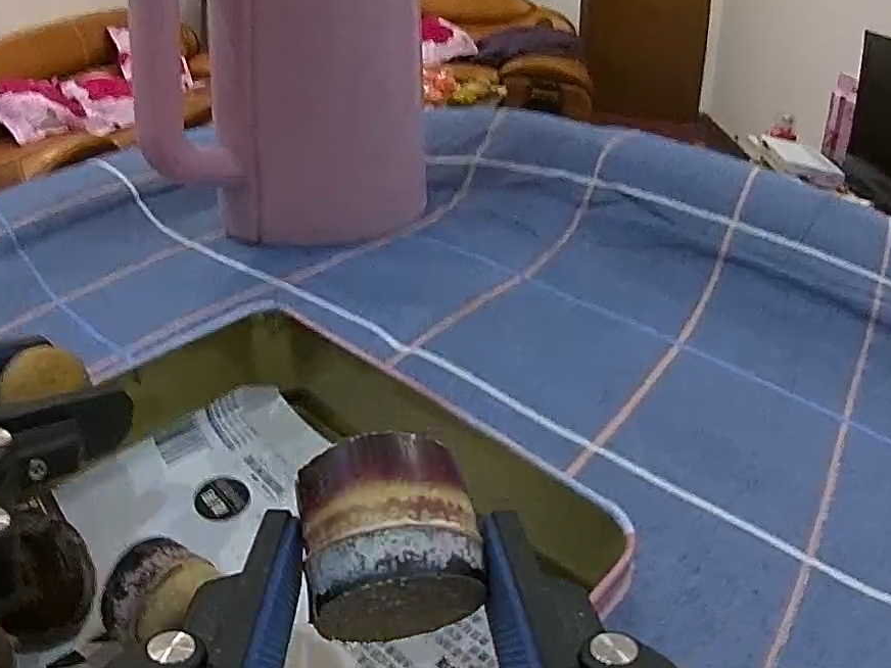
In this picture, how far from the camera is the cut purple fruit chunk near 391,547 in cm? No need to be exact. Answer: 10 cm.
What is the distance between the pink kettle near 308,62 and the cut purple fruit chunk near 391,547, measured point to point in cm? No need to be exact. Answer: 29 cm.
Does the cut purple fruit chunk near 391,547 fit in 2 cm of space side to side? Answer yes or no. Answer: No.
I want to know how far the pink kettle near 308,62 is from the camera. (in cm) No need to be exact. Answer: 31 cm.
